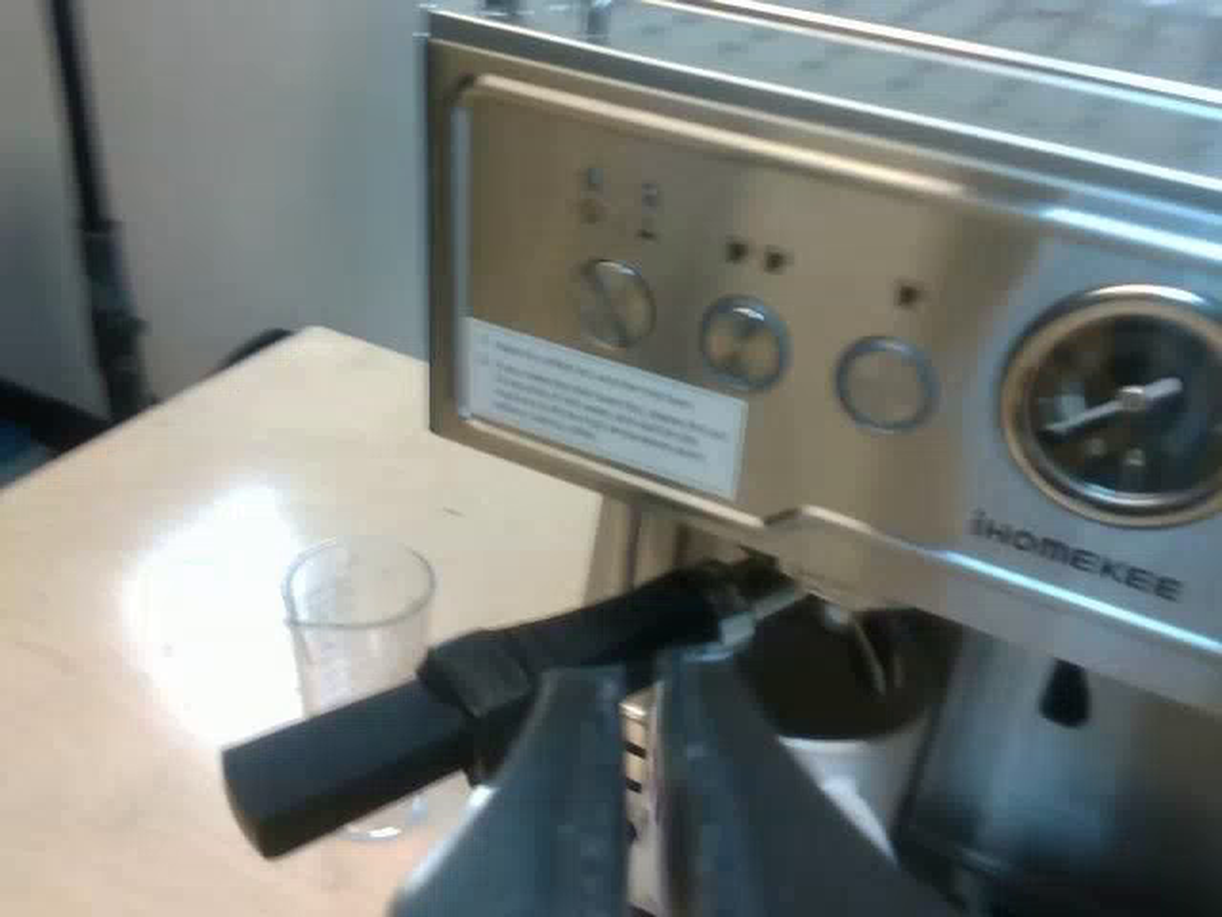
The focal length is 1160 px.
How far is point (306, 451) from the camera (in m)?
0.68
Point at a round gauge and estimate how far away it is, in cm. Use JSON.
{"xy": [1114, 386], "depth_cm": 21.3}
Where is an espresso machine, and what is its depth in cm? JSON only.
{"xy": [842, 285], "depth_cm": 22.2}
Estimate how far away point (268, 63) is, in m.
1.27
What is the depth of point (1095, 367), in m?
0.21
